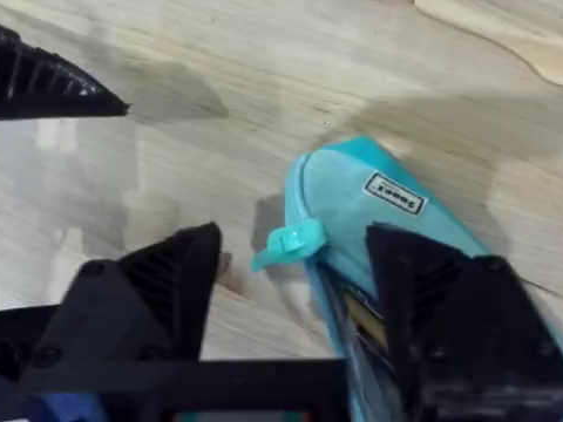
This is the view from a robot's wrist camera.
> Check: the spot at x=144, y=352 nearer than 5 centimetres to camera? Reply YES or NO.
NO
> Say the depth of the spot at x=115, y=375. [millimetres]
103 millimetres
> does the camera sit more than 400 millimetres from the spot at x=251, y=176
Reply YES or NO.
NO
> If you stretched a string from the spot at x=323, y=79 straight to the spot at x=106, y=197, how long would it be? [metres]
0.191 metres
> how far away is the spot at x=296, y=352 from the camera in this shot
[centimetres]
31.2 centimetres
